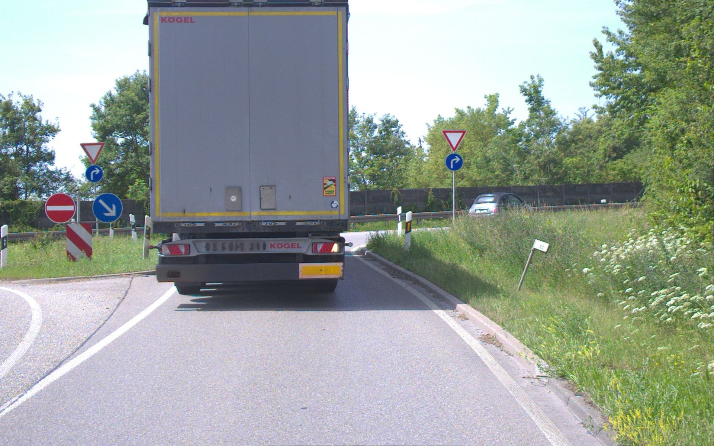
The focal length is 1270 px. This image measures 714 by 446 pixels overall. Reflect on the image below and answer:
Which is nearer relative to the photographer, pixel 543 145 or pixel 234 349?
pixel 234 349

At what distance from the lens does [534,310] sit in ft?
49.4

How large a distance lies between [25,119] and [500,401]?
59.8 m

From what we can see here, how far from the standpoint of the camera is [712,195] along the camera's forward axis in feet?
73.5

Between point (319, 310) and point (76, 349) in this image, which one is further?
point (319, 310)

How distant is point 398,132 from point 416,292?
172 ft

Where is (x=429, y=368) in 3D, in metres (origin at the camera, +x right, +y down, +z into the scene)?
(0.67, 1.34, 11.43)

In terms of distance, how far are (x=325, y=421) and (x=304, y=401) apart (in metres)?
0.71

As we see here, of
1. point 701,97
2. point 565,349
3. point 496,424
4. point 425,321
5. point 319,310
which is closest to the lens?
point 496,424

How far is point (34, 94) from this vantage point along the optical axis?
2679 inches

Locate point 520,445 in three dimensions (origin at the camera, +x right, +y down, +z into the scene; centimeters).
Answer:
(103, 140, 792)

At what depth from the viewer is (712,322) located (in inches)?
472

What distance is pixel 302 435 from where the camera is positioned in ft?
26.9

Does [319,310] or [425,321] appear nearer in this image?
[425,321]

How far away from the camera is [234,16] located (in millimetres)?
15948

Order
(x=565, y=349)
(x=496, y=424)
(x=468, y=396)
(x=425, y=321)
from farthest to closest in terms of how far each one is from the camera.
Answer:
1. (x=425, y=321)
2. (x=565, y=349)
3. (x=468, y=396)
4. (x=496, y=424)

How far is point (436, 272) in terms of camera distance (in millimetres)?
21592

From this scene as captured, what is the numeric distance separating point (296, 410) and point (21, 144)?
60.6 metres

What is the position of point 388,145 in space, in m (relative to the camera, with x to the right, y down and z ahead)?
(1.87, -4.05, 71.45)

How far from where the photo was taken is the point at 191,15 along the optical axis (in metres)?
15.9

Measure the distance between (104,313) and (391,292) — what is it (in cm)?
475

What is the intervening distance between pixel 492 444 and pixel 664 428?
1.09 m

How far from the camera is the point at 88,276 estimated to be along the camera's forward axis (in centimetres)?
2298
